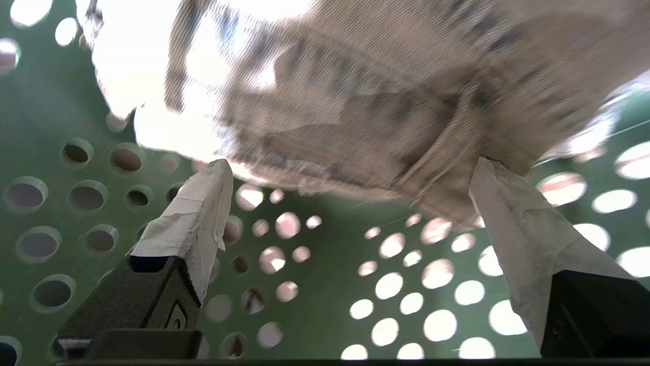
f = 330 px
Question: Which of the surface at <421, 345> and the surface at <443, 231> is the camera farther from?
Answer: surface at <443, 231>

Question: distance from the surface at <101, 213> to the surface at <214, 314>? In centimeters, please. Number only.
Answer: 8.6

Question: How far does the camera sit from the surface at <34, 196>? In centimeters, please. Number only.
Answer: 16.0

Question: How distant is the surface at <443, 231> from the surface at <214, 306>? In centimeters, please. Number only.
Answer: 15.1

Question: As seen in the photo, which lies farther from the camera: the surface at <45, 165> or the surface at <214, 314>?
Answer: surface at <214, 314>

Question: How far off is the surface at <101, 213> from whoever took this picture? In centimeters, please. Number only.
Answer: 17.7

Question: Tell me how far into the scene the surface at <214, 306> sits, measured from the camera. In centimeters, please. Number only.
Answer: 20.0

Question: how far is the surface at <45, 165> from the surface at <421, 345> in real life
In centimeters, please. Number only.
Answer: 22.2

